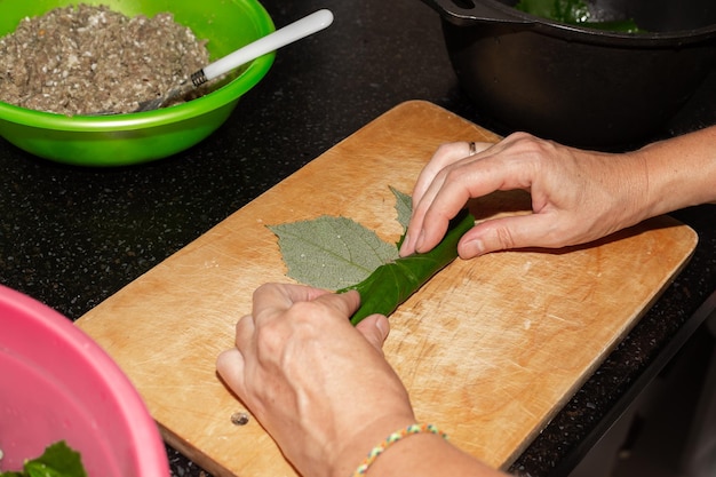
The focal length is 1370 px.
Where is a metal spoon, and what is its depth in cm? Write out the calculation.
Location: (244, 55)
Endpoints: (134, 110), (331, 14)
Apparent span = √((331 - 134)² + (110 - 14)²) = 219 px
Physical span ≈ 15.6 cm
Depth = focal length × physical span / apparent span = 1370 × 15.6 / 219 = 97.6 cm
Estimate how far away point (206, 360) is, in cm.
85.3
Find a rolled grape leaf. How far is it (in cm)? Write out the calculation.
Location: (407, 273)
Endpoints: (351, 317), (474, 223)
Apparent span = √((474 - 351)² + (317 - 223)²) = 155 px
Physical span ≈ 10.0 cm
Depth = focal length × physical span / apparent span = 1370 × 10.0 / 155 = 88.4 cm
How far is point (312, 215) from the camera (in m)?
0.958
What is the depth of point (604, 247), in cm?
95.4
